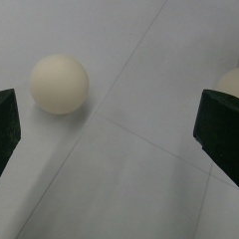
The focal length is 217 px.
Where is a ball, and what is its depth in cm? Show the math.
Position in the image: (60, 84)
Opposite edges: (30, 84), (89, 84)
Apparent size = 89 − 30 = 59 px
True size ≈ 3.7 cm
Depth = focal length × true size ÷ apparent size = 217 × 3.7 ÷ 59 = 13.6 cm
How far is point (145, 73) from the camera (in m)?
0.189
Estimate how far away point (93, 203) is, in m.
0.131
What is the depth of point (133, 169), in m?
0.145
